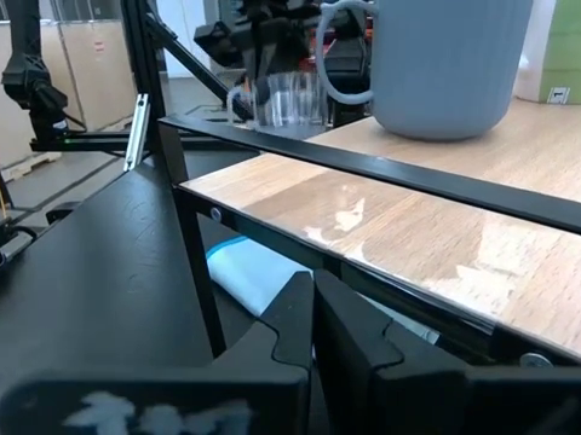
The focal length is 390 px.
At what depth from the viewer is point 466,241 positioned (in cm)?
14.1

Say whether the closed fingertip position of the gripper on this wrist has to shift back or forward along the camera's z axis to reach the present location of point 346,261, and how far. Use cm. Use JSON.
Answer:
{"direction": "forward", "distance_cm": 2.4}

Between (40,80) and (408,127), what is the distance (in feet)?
2.399

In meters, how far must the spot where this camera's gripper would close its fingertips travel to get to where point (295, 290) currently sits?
0.021

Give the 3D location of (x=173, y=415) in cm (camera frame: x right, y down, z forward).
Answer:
(-1.0, 1.8, 3.4)

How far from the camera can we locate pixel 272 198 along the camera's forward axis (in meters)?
0.179

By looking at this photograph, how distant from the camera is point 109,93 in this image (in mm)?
3487

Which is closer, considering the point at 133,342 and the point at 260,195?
the point at 260,195

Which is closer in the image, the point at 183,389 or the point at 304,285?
the point at 183,389

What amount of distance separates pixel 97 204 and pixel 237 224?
16.69 inches

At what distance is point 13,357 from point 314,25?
39.4 cm

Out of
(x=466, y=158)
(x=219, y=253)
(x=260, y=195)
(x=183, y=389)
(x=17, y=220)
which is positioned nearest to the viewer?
(x=183, y=389)

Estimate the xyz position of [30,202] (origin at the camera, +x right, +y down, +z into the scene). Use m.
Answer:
(-1.748, -0.102, 2.532)

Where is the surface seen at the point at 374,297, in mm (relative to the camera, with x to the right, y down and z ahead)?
(28, 27, 130)

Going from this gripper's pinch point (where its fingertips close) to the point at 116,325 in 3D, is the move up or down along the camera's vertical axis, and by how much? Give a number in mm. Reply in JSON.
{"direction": "down", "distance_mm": 71}

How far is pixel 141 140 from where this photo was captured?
2.214 feet

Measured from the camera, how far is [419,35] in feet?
0.721

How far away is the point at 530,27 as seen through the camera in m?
0.297

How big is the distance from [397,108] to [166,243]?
29.1 centimetres

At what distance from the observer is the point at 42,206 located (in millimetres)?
2488

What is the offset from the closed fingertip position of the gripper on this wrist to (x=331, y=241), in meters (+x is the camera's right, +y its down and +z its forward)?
(0.009, -0.010, 0.035)

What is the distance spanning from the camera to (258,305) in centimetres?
31.5

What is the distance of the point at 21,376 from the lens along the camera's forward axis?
0.268 meters

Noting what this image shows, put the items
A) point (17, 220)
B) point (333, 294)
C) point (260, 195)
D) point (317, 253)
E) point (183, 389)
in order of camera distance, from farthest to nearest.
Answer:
point (17, 220) > point (260, 195) > point (317, 253) > point (333, 294) > point (183, 389)

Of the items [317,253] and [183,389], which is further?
[317,253]

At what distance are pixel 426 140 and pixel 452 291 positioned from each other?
0.509 feet

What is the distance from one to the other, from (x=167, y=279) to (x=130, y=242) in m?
0.095
